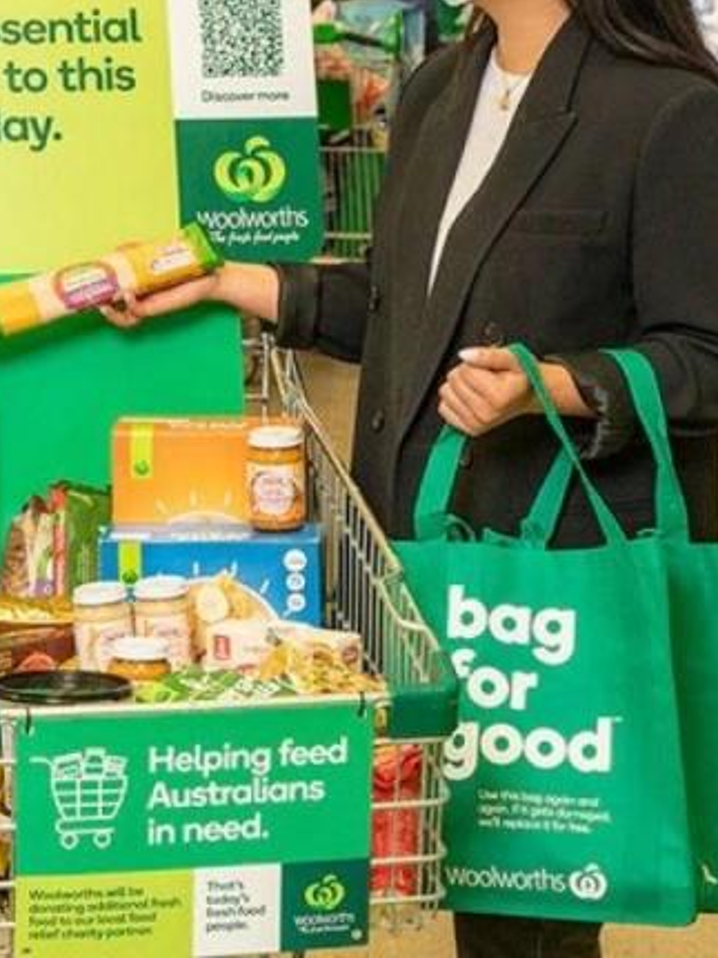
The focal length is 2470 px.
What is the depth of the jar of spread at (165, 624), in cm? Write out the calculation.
Endpoints: (170, 575), (175, 668)
True span ≈ 8.3 cm
Span in the image = √((175 − 170)² + (668 − 575)²) = 93 px
Distance from the camera = focal length × true span ÷ span in the image = 2470 × 8.3 ÷ 93 = 220.4 cm
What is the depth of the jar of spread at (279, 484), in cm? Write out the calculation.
Endpoints: (276, 423), (276, 531)
True span ≈ 10.5 cm
Span in the image = 531 − 423 = 108 px
Distance from the camera = focal length × true span ÷ span in the image = 2470 × 10.5 ÷ 108 = 240.1 cm
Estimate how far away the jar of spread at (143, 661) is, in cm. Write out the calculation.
Endpoints: (106, 664), (171, 664)
True span ≈ 5.6 cm
Span in the image = 171 − 106 = 65 px
Distance from the camera = focal length × true span ÷ span in the image = 2470 × 5.6 ÷ 65 = 212.8 cm
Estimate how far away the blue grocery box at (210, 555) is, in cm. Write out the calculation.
Endpoints: (98, 574), (324, 574)
True span ≈ 21.7 cm
Span in the image = 324 − 98 = 226 px
Distance from the camera = focal length × true span ÷ span in the image = 2470 × 21.7 ÷ 226 = 237.2 cm
